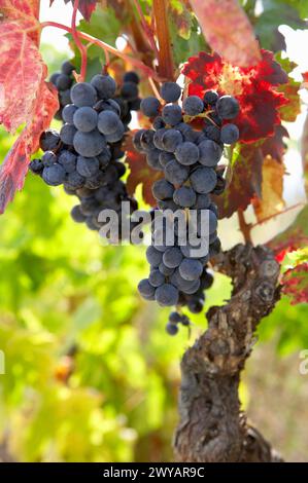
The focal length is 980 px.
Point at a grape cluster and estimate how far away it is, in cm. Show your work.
Position in the image: (185, 189)
Edge pixels: (173, 333), (192, 97)
Size in pixels = √((192 − 173)² + (333 − 97)²) = 237 px
Physical size ≈ 11.1 cm
Distance = focal length × physical size ÷ size in pixels = 980 × 11.1 ÷ 237 = 45.9 cm
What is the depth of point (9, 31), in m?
0.47
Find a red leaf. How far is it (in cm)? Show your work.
Position in the image: (242, 89)
Edge pixels: (191, 58), (279, 115)
Size in pixels = √((279 − 191)² + (115 − 58)²) = 105 px
Physical size ≈ 5.2 cm
Distance = focal length × physical size ÷ size in pixels = 980 × 5.2 ÷ 105 = 48.5 cm
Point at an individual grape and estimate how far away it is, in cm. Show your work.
Position in the image: (89, 143)
Edge pixels: (73, 142), (105, 144)
Size in pixels = √((105 − 73)² + (144 − 142)²) = 32 px
Physical size ≈ 1.5 cm
Distance = focal length × physical size ÷ size in pixels = 980 × 1.5 ÷ 32 = 45.9 cm
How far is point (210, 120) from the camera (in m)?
0.46
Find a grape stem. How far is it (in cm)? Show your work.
Position in the image: (106, 48)
Edge pixels: (43, 22), (160, 77)
Size in pixels = √((160 − 43)² + (77 − 22)²) = 129 px
Physical size ≈ 6.6 cm
Distance = focal length × physical size ÷ size in pixels = 980 × 6.6 ÷ 129 = 50.1 cm
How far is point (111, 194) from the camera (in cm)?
54.8
